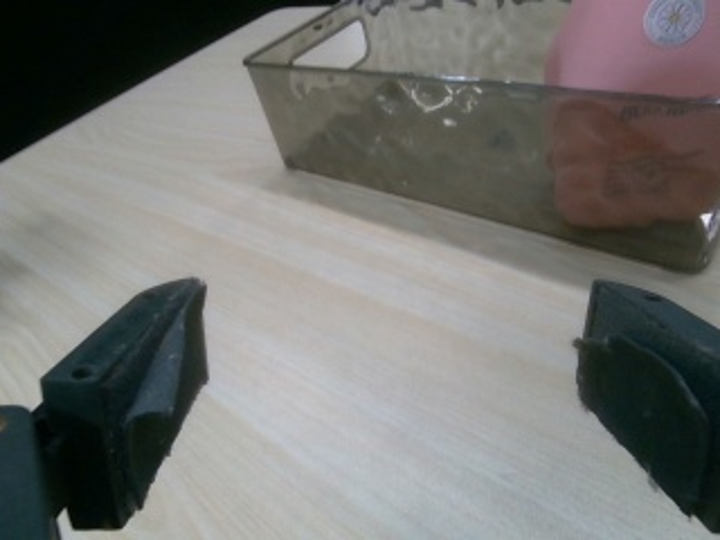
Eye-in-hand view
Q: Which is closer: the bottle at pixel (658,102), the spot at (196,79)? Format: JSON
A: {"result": "bottle at pixel (658,102)"}
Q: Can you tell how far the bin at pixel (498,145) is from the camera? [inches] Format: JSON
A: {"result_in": 8.7}
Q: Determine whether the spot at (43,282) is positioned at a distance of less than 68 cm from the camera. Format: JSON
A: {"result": true}
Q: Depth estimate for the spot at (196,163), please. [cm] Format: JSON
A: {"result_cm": 38.5}
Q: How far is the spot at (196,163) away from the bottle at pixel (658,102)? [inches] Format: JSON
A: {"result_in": 12.5}
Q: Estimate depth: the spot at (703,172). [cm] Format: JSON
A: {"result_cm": 17.5}
